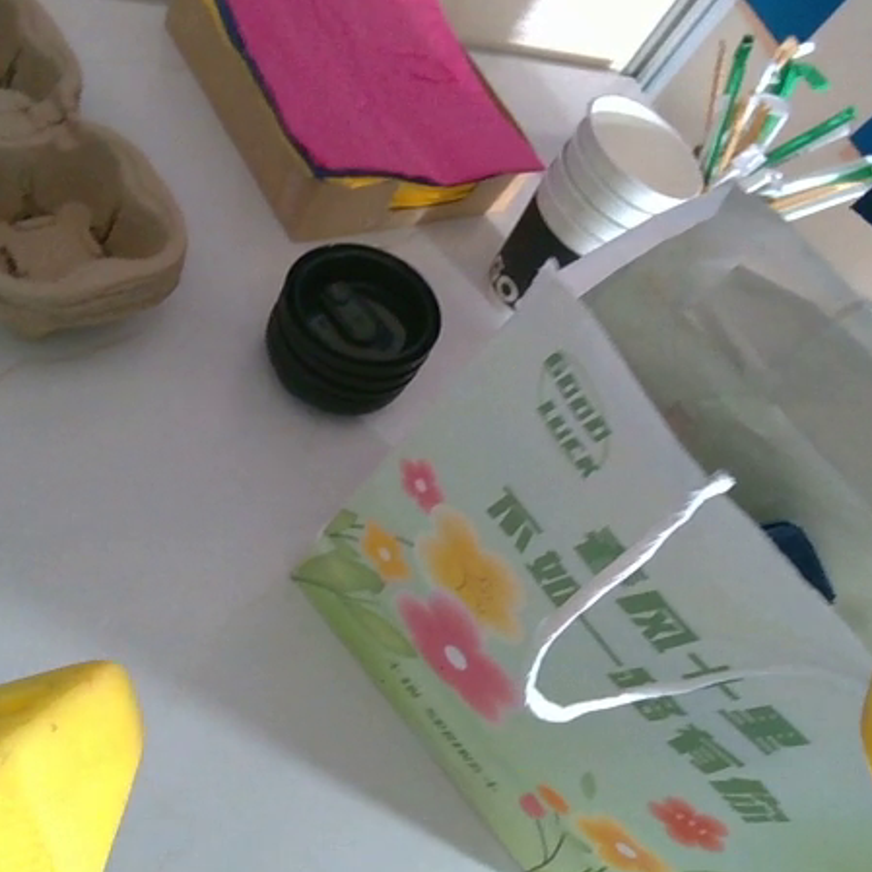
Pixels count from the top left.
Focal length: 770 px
Say whether the brown moulded-pulp two-cup carrier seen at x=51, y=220 is left of the gripper.
=> Yes.
How far sideways must you move the gripper to be aligned with the cardboard box seen at x=319, y=210? Reply in plain English.
=> The side offset from the fingertips to the cardboard box seen at x=319, y=210 works out to 112 mm left.
how far do I still have to push forward to be even with the brown moulded-pulp two-cup carrier
Reply in plain English.
=> Projected onto the approach axis, the distance from the fingertips to the brown moulded-pulp two-cup carrier comes to 327 mm.
how far do the fingers have to go forward to get to the cardboard box seen at x=319, y=210
Reply in plain English.
=> The forward offset of the cardboard box seen at x=319, y=210 from the gripper's fingertips along the approach axis is 427 mm.
